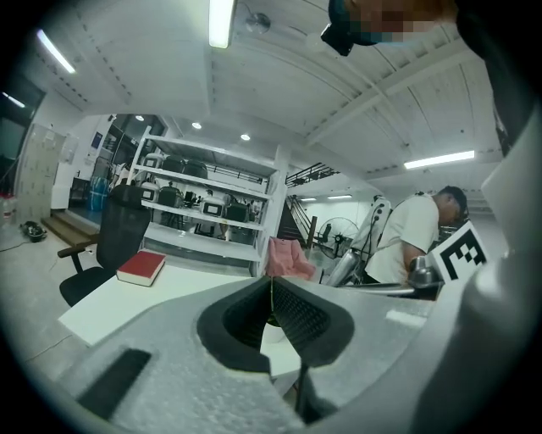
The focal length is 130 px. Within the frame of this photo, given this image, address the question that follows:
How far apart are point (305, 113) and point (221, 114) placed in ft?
4.954

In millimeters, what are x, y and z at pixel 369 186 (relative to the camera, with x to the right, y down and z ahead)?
(3008, -843, 3327)

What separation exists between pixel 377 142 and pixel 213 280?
3133 mm

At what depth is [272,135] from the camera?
223.7 centimetres

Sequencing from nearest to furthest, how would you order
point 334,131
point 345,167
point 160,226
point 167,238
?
point 167,238, point 160,226, point 334,131, point 345,167

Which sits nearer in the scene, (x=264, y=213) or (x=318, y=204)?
(x=264, y=213)

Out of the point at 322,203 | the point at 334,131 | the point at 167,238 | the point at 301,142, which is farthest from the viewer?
the point at 322,203

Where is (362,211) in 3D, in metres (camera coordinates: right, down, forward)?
(3.382, -0.108, 4.213)

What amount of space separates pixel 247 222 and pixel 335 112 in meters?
2.182

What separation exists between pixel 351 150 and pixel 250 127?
219.2 cm

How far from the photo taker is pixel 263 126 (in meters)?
2.175

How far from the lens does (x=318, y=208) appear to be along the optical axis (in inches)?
247.35

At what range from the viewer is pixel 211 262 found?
80.63 inches

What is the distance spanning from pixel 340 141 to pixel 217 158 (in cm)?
234.6

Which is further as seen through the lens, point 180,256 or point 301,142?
point 301,142

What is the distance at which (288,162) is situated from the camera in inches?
90.85

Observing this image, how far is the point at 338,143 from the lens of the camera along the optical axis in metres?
2.312

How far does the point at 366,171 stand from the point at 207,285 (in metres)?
4.168

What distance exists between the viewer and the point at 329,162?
269.8cm

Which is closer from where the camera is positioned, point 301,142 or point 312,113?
point 312,113

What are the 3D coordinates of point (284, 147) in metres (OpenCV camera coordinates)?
(0.266, -1.327, 2.348)

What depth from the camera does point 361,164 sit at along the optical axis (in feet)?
9.177

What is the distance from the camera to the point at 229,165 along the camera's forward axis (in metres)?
1.981
